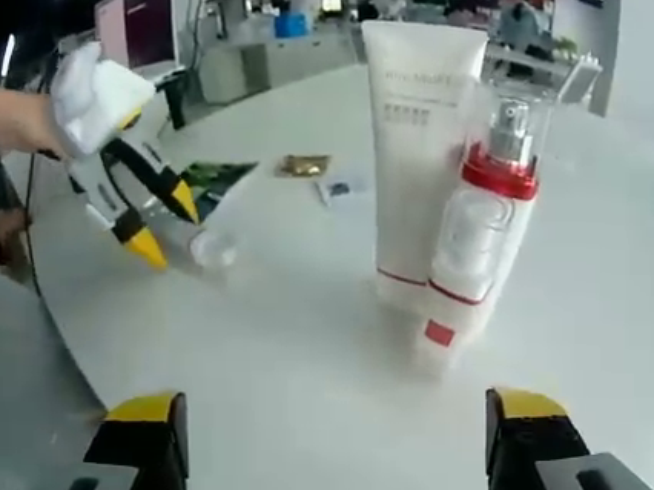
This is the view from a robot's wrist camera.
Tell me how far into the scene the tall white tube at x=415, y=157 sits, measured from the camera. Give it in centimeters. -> 16.0
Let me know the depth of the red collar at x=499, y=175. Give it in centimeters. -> 12.7
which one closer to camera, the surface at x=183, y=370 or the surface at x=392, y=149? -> surface at x=392, y=149
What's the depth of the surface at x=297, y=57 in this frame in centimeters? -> 246.6
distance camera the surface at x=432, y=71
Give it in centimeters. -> 13.3
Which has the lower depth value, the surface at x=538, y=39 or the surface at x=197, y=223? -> surface at x=197, y=223
